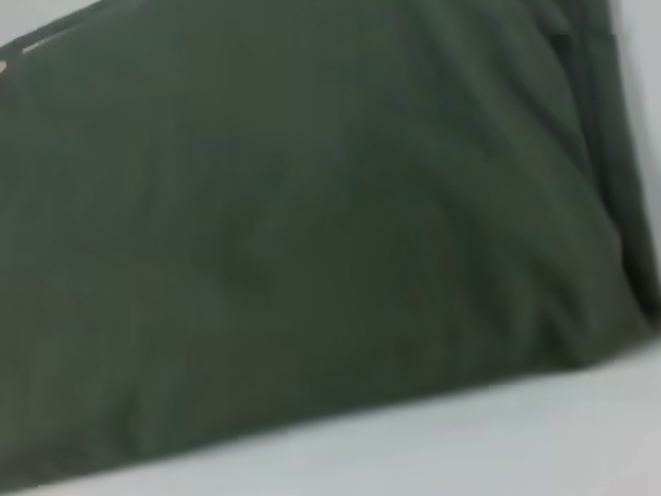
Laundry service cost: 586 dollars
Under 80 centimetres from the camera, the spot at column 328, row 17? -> Yes
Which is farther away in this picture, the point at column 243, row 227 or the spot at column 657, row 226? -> The point at column 243, row 227
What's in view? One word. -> Fabric
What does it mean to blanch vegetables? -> Boil briefly, then chill in ice water.
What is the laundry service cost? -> 586 dollars
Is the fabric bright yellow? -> No, it's dark green.
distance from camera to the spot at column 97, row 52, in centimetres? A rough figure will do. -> ~44 centimetres
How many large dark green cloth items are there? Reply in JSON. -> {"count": 1}
